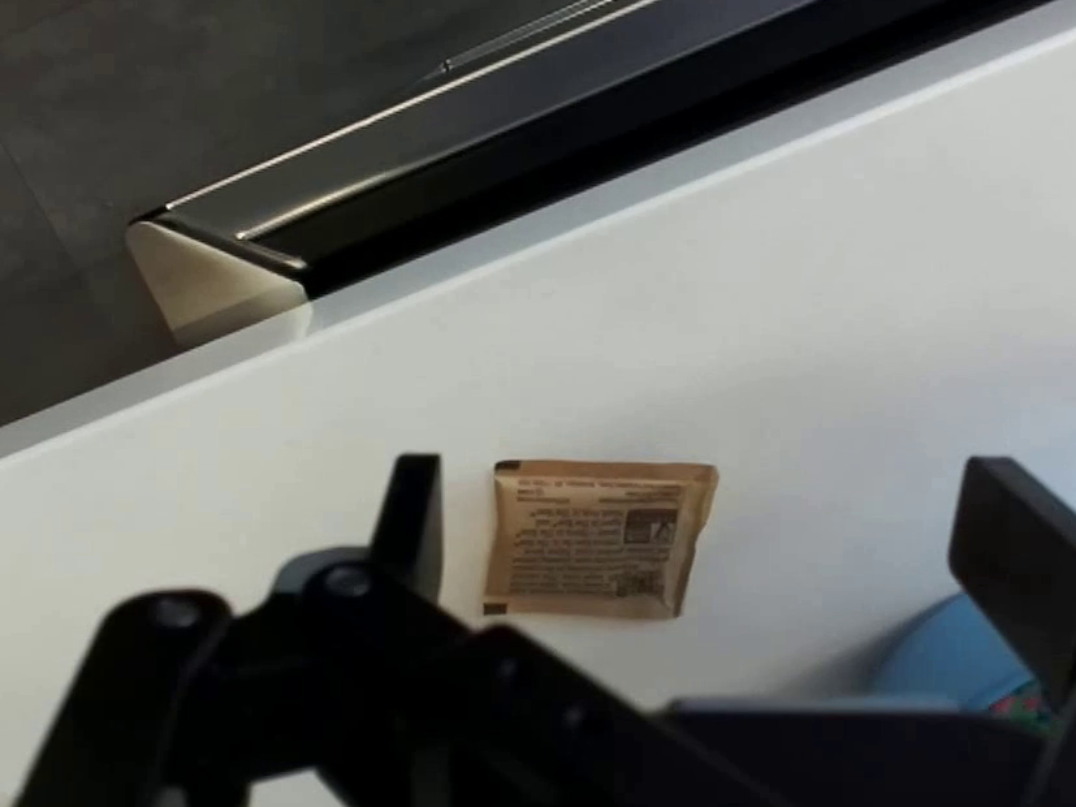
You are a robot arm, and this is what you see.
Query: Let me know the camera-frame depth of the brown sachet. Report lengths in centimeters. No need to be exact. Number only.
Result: 26
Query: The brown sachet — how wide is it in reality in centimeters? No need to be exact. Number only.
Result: 6
